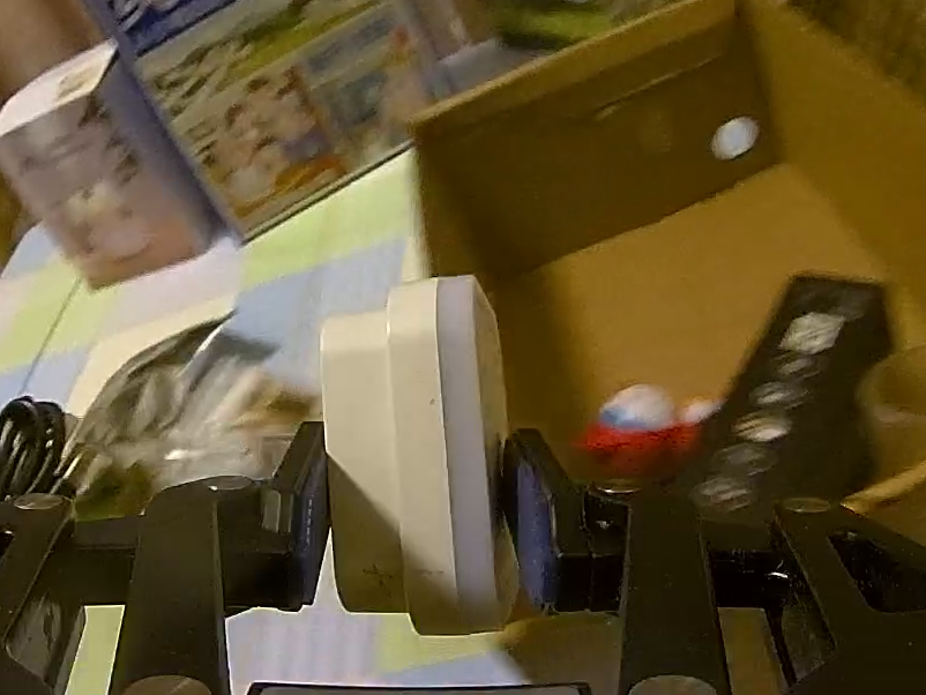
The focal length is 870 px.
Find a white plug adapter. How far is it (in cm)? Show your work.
Location: (416, 436)
Opposite edges: (403, 285), (435, 635)
Apparent size = sqrt((435 - 403)^2 + (635 - 285)^2) = 351 px
Real size: about 5.5 cm
Depth = focal length * real size / apparent size = 870 * 5.5 / 351 = 13.6 cm
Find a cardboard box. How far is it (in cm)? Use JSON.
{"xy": [826, 182], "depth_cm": 46.5}
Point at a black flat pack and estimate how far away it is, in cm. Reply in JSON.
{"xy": [791, 402], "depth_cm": 28.8}
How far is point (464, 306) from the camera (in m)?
0.133
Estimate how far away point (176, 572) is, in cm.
7.6
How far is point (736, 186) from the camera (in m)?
0.524
